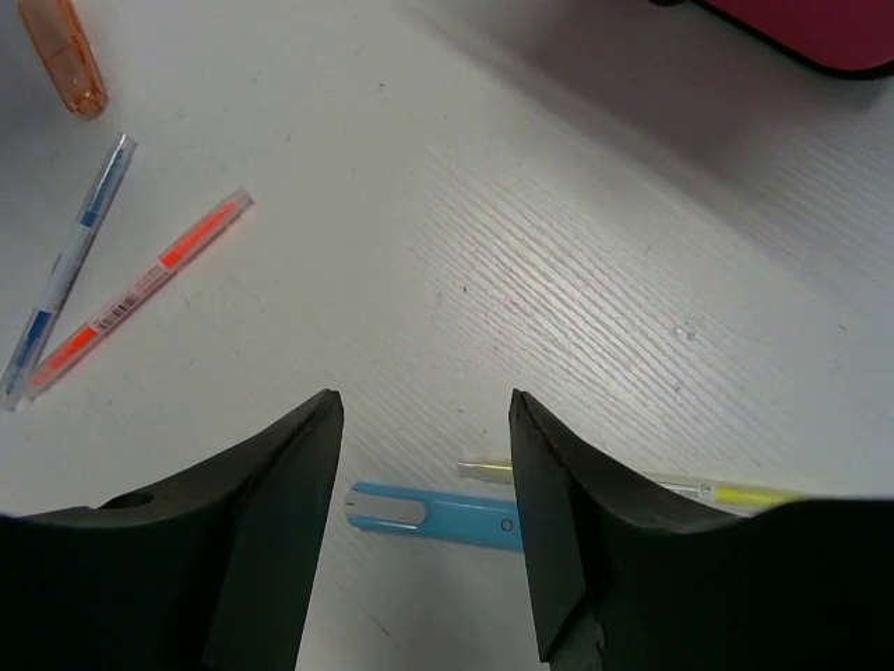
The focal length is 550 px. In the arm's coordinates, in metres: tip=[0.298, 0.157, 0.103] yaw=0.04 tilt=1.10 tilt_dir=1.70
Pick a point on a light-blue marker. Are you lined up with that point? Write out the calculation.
Light-blue marker: pixel (104, 189)
Going straight down, the gripper lands at: (467, 423)
Gap right in the image ≈ -0.190 m
Gap up in the image ≈ 0.121 m
Image right, in the arm's axes = (cos(yaw), sin(yaw)) = (cos(0.04), sin(0.04)) = (0.999, 0.040)
Image up, in the arm's axes = (-sin(yaw), cos(yaw)) = (-0.040, 0.999)
Move = gap right × image right + gap up × image up = -0.190 × (0.999, 0.040) + 0.121 × (-0.040, 0.999) = (-0.195, 0.113) m
New position = tip + move = (0.298, 0.157) + (-0.195, 0.113) = (0.103, 0.270) m
Length of the move = √((-0.195)² + 0.113²) = 0.225 m
Lined up (within 0.02 m)? 0.225 ≥ 0.02, so no
